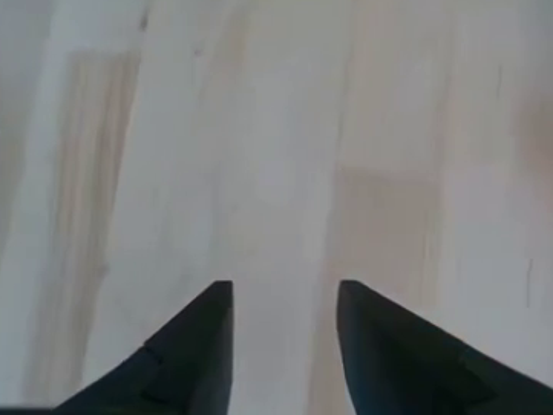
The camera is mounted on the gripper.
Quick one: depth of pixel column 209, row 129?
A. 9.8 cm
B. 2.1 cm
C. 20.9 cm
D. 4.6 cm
C. 20.9 cm
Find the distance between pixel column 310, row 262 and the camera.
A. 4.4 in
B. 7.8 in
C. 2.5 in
B. 7.8 in
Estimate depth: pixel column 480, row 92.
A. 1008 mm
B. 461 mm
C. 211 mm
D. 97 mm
C. 211 mm
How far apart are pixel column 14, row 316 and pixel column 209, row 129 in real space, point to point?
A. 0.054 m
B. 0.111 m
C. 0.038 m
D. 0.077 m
B. 0.111 m
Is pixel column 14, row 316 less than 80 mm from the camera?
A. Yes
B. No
B. No
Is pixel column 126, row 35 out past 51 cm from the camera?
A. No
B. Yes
A. No
